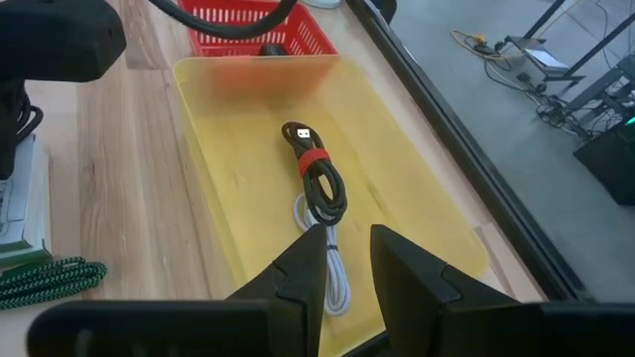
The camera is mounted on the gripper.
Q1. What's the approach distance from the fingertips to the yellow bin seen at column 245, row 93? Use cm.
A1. 24.7 cm.

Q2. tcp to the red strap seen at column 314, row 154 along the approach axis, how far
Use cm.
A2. 18.7 cm.

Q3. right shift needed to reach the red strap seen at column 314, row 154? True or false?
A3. False.

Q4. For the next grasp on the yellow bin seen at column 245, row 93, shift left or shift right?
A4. Left.

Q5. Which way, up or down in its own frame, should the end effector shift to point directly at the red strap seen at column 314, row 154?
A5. Down.

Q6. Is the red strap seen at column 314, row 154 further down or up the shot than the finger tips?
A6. Up.

